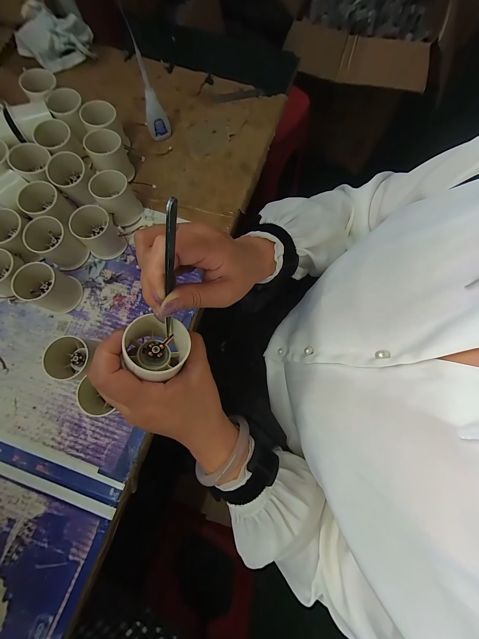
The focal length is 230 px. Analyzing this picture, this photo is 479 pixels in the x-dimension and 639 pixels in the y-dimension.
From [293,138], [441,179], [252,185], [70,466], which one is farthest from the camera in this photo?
[293,138]

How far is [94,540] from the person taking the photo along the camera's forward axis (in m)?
0.262

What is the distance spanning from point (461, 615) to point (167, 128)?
1.928 feet

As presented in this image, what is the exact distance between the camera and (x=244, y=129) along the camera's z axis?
15.77 inches

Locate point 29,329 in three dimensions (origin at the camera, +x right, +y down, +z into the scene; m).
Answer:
(-0.289, 0.014, 0.319)

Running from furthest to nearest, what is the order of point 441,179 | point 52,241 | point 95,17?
point 95,17 → point 52,241 → point 441,179

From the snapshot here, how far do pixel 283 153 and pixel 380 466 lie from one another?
1.373 metres

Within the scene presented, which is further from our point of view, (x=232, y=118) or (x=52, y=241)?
(x=232, y=118)

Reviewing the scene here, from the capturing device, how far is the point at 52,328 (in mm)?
318

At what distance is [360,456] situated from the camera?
178mm

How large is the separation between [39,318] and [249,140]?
16.90 inches

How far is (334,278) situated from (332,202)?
0.123 metres

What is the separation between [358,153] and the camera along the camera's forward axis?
1223mm

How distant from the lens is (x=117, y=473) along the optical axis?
280 mm

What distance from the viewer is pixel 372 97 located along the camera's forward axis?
917 mm

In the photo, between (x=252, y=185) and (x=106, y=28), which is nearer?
(x=252, y=185)

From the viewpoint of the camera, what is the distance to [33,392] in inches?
11.74

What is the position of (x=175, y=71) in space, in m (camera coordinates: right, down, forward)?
(-0.117, -0.455, 0.427)

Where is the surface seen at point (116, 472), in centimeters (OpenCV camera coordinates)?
(-14.8, 18.5, 28.1)

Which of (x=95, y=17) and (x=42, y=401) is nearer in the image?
(x=42, y=401)

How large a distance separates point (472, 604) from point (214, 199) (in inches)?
17.68

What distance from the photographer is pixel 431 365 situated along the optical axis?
152mm

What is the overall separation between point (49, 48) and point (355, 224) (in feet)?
1.985
